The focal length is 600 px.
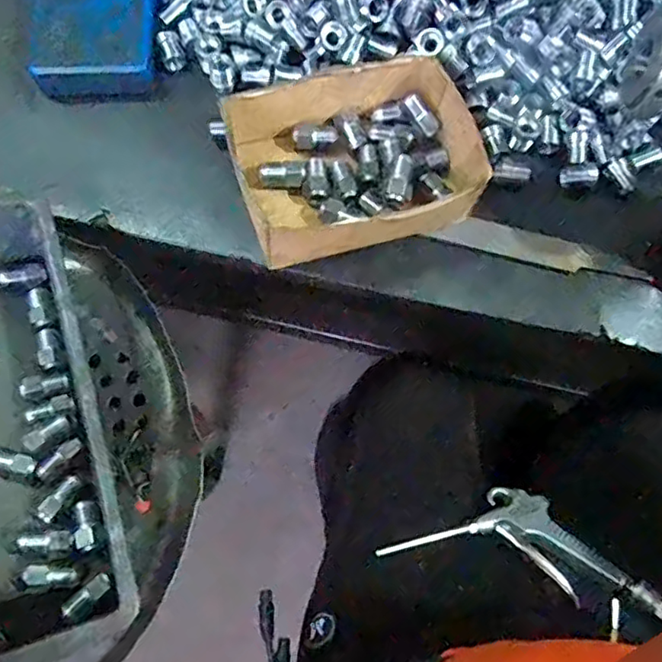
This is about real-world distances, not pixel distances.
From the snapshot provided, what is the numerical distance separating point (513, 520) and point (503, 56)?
15.05 inches

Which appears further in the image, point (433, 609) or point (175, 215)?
point (433, 609)

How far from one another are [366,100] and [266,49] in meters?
0.09

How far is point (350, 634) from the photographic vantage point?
50.8 centimetres

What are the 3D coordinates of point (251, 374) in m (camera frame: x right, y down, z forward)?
(-0.131, 0.072, 0.992)

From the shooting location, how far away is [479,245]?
445 millimetres

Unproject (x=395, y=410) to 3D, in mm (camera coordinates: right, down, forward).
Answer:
(67, 82, 622)

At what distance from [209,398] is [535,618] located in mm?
616

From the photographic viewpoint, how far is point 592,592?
486 mm

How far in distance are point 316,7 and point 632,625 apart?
538mm

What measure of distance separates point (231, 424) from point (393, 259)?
0.61 metres

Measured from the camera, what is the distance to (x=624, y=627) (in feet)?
1.53

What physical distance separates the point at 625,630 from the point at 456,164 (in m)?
0.38

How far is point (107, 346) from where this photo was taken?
0.47 m

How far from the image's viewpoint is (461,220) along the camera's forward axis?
0.45 meters

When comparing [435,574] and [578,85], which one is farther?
[435,574]

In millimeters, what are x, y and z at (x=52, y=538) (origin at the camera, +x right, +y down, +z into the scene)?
(-179, 134, 385)

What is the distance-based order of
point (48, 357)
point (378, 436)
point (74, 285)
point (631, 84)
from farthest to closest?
point (378, 436) > point (74, 285) > point (48, 357) > point (631, 84)

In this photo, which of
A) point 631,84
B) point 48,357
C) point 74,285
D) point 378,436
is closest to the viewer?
point 631,84

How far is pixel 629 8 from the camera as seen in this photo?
463 millimetres

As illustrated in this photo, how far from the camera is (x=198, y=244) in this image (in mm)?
448

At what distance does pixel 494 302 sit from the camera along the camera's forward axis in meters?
0.44

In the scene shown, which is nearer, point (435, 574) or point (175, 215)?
point (175, 215)
